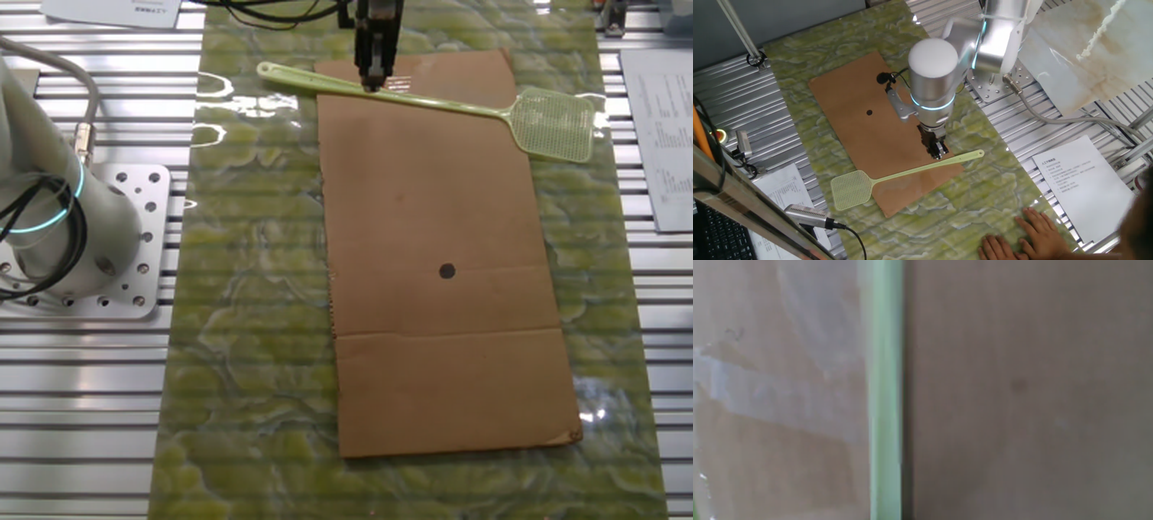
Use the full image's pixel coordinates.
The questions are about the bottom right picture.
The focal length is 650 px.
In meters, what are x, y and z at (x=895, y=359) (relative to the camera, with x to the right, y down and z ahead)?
(-0.011, -0.012, 0.251)

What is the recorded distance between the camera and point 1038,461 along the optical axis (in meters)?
0.261

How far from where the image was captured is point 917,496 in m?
0.263

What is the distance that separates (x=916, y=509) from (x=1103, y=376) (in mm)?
90

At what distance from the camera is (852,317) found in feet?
0.811

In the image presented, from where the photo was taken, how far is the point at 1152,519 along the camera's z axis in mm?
267

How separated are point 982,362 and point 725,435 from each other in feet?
0.345

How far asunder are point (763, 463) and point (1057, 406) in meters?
0.118

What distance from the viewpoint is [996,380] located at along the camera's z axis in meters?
0.254

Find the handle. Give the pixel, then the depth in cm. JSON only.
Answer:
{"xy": [882, 334], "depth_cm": 24.9}

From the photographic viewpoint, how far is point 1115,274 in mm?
247

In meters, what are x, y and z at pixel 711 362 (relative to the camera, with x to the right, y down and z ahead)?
(-0.082, -0.011, 0.250)

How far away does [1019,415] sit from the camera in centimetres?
25.7

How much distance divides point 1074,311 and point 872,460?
0.097 meters

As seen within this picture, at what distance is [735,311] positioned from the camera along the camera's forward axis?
0.807 feet
